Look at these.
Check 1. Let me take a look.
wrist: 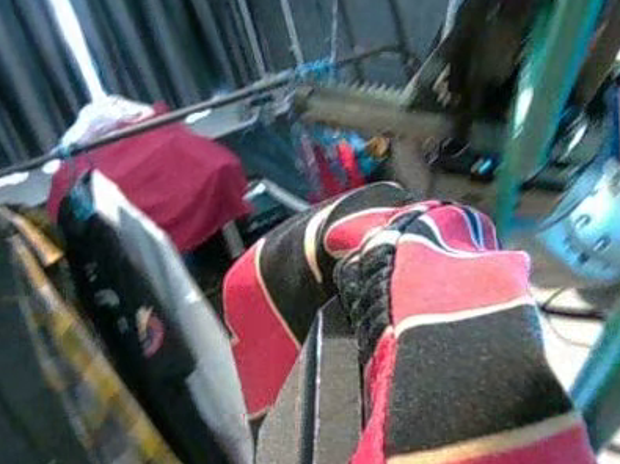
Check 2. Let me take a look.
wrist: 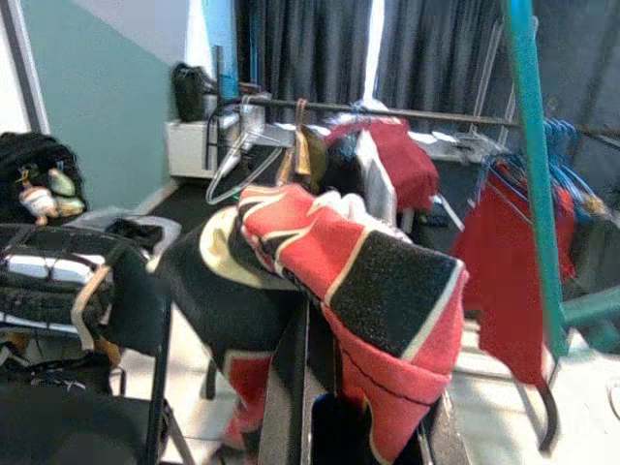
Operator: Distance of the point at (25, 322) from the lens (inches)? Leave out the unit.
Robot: 30.2
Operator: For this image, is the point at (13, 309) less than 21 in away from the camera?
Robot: no
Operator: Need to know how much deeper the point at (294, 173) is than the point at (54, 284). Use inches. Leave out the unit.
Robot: 12.7
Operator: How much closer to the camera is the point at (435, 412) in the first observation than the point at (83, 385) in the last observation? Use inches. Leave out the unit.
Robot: 35.7
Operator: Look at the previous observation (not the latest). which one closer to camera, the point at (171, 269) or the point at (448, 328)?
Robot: point at (448, 328)
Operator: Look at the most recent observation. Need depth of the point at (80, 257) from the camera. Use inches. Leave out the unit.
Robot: 31.2
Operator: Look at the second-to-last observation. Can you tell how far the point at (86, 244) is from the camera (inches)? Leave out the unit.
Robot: 40.5
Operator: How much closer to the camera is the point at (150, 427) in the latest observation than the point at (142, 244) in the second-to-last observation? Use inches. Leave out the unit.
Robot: 9.6
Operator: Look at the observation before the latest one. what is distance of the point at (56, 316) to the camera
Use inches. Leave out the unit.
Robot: 38.9
